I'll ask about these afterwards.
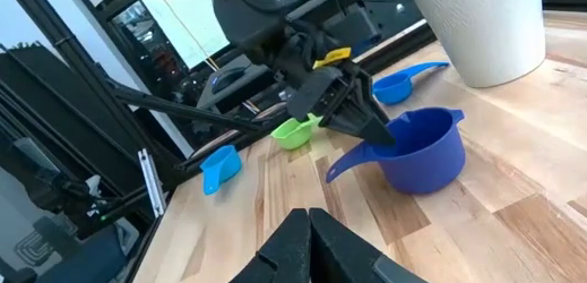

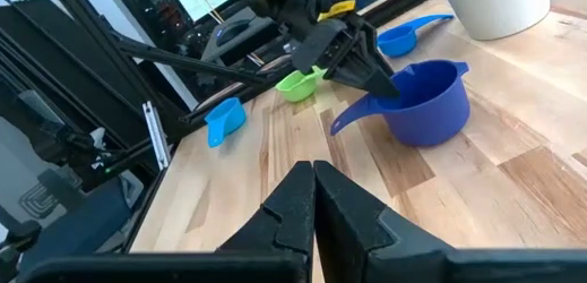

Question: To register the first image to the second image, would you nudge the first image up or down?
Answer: up

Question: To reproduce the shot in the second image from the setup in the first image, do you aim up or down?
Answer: down

